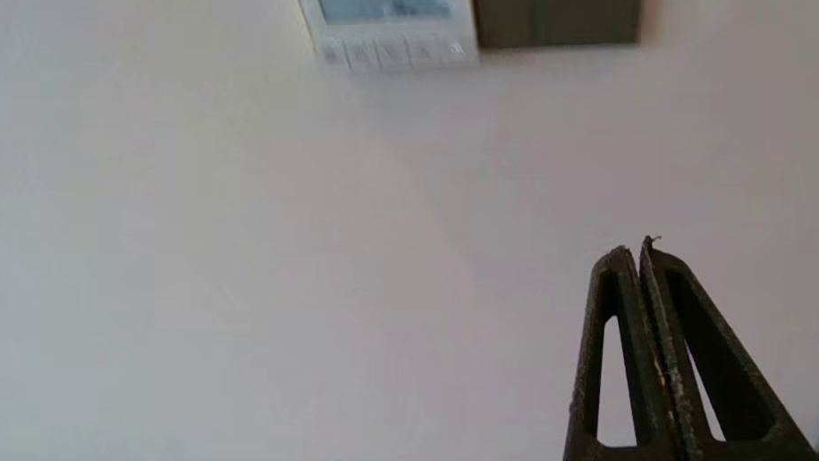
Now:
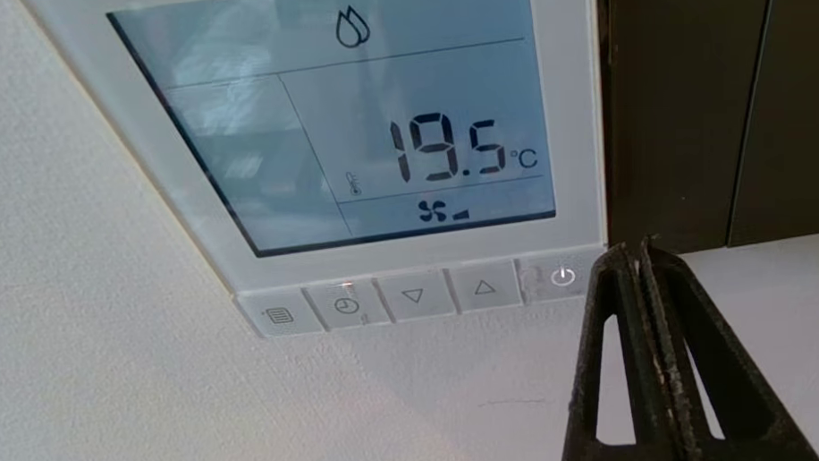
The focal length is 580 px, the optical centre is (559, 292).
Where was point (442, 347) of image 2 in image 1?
[404, 101]
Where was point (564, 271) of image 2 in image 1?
[457, 47]
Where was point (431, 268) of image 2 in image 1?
[400, 38]
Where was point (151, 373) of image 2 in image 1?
[262, 97]
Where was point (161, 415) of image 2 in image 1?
[261, 125]
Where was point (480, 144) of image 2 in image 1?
out of view
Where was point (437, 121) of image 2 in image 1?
out of view
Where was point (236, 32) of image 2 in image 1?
out of view
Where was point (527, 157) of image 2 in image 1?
out of view
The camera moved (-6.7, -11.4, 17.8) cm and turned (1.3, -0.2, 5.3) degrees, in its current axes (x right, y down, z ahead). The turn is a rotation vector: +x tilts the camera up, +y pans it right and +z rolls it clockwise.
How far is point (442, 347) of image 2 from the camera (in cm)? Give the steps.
In image 1: (404, 101)
Lens distortion: small
With the camera's turn undone = (404, 101) rotated by (-1.3, 0.2, -5.3) degrees = (391, 131)
Shift in y = 131 − 347 = -216 px
Pixels from centre = 131 − 292 = -161 px
Depth = (focal length × move down − pixels from centre × move ahead) ÷ shift = (580 × (-11.4) − (-161) × 17.8) ÷ (-216) = (-6612 − (-2865.8)) ÷ (-216) = -3746.2 ÷ (-216) = 17.3 cm
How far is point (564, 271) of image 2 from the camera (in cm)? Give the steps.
In image 1: (457, 47)
Lens distortion: small
With the camera's turn undone = (457, 47) rotated by (-1.3, 0.2, -5.3) degrees = (439, 73)
Shift in y = 73 − 271 = -198 px
Pixels from centre = 73 − 292 = -219 px
Depth = (focal length × move down − pixels from centre × move ahead) ÷ shift = (580 × (-11.4) − (-219) × 17.8) ÷ (-198) = (-6612 − (-3898.2)) ÷ (-198) = -2713.8 ÷ (-198) = 13.7 cm
